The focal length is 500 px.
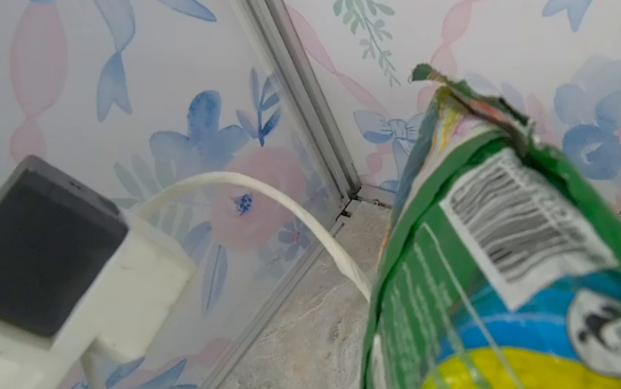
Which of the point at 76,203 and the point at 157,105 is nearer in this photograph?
the point at 76,203

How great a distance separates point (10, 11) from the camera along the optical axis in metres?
0.453

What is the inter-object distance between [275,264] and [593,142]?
437 mm

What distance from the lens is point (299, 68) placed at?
0.633 meters

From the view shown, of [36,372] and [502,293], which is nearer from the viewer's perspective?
[502,293]

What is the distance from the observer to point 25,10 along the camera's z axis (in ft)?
1.512

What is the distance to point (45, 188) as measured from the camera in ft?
0.431

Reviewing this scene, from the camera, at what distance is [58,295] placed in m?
0.133

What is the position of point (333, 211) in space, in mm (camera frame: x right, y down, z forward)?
(40, 25, 754)

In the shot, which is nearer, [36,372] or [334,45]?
[36,372]

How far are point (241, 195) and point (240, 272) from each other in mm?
94

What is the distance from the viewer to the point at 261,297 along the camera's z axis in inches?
27.47

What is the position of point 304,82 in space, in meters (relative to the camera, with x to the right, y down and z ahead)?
(-0.002, -0.130, 0.643)

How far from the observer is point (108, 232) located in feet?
0.445

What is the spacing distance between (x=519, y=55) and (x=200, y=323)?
463mm

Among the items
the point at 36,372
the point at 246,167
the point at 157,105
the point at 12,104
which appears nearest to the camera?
the point at 36,372

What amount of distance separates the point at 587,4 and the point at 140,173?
17.46 inches

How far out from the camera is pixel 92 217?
0.135 metres

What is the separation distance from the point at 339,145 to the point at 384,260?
1.946ft

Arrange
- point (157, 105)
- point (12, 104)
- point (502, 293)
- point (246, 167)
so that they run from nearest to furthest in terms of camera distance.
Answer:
1. point (502, 293)
2. point (12, 104)
3. point (157, 105)
4. point (246, 167)

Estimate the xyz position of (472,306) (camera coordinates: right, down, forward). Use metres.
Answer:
(0.026, 0.017, 0.075)

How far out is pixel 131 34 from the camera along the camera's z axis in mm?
522

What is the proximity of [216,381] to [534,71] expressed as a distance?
0.472 metres
